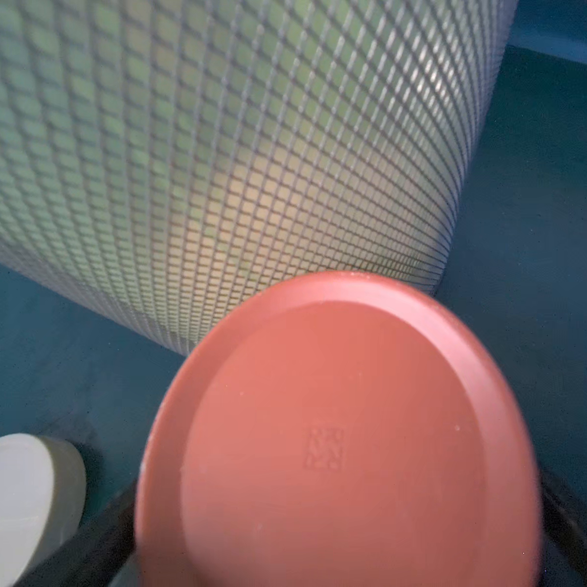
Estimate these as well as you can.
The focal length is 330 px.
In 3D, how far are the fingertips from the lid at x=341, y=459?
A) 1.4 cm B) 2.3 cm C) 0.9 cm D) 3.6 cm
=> D
